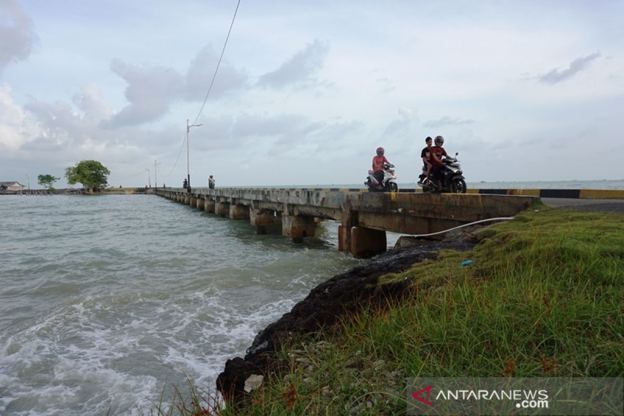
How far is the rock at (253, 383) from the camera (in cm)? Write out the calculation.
Edges: (244, 383), (263, 383)
Actual size ≈ 14.0 cm
Apparent size = 263 - 244 = 19 px
Focal length ≈ 360 px
Depth = focal length · actual size / apparent size = 360 · 14.0 / 19 = 265.3 cm
